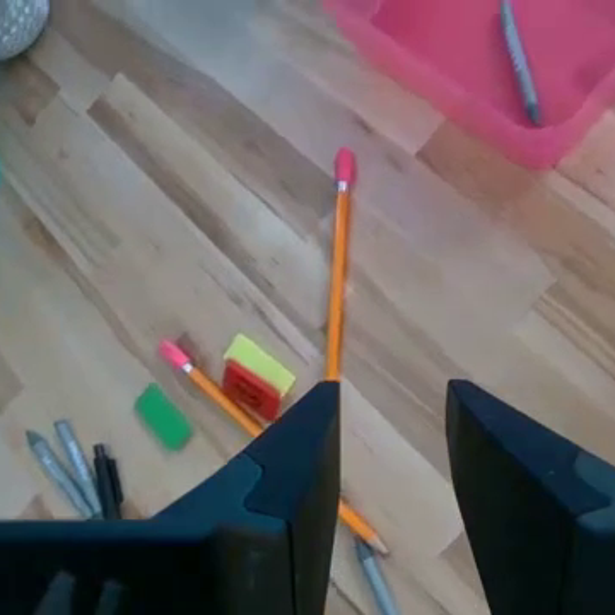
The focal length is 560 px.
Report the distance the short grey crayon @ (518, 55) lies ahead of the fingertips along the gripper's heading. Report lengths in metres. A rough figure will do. ~0.28 m
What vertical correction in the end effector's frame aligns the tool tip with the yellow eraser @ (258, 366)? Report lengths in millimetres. down 103 mm
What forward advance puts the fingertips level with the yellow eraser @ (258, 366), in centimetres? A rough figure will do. ~23 cm
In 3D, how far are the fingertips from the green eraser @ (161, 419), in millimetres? ~303 mm
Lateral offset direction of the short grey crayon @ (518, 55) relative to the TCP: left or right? right
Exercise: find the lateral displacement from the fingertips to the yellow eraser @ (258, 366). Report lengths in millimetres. left 69 mm
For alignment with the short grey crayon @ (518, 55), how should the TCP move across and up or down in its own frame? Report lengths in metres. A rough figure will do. right 0.09 m and up 0.08 m
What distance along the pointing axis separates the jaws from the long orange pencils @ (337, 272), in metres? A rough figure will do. ~0.24 m
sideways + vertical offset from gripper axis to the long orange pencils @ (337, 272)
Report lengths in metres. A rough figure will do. left 0.02 m and down 0.04 m
